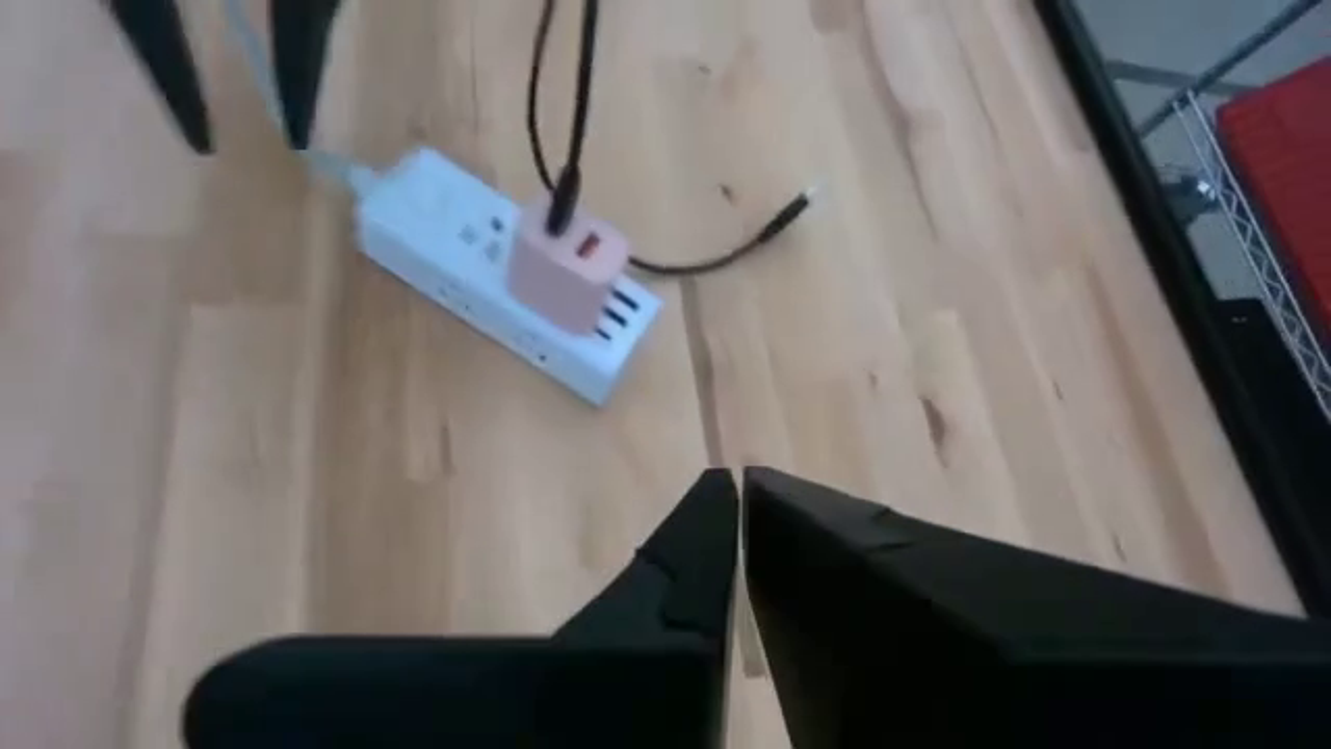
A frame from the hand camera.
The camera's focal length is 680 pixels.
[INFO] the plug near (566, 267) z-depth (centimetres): 25
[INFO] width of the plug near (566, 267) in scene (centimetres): 4
